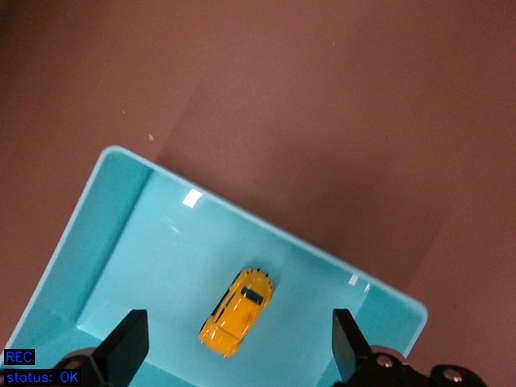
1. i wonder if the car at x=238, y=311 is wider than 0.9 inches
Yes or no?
Yes.
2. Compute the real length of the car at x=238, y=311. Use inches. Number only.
3.7
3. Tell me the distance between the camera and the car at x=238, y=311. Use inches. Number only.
12.4
